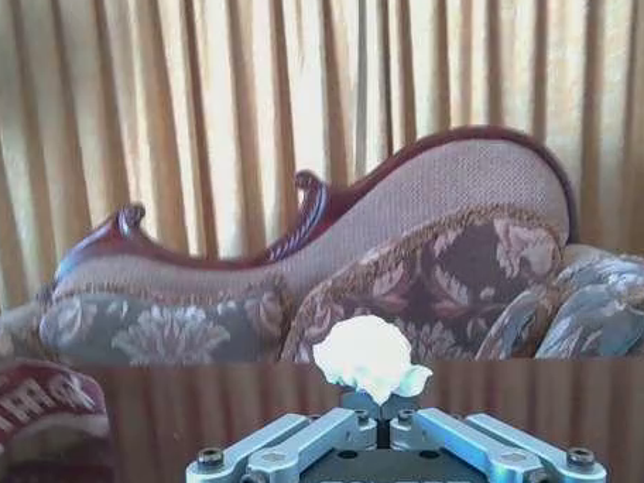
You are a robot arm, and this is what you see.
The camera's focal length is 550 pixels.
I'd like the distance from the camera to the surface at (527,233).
1.39 m

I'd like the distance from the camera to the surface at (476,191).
1.58 m

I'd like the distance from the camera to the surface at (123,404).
0.46 m

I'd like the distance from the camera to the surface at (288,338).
1.51 m

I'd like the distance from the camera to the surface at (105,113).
2.30 m

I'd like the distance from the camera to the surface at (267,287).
1.56 m

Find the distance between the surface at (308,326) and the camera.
1.45 m

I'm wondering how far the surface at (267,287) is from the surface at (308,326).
0.19 m

